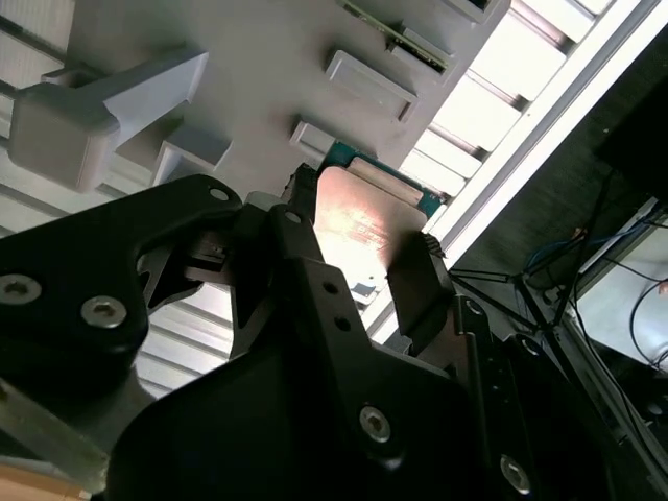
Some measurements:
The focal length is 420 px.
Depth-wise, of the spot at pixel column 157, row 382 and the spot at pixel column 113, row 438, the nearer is the spot at pixel column 113, row 438.
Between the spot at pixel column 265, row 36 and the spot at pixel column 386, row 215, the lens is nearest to the spot at pixel column 386, row 215.
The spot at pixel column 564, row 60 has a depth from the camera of 25.2 centimetres.
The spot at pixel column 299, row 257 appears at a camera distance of 9.0 centimetres.
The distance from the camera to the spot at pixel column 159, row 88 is 19.9 centimetres.
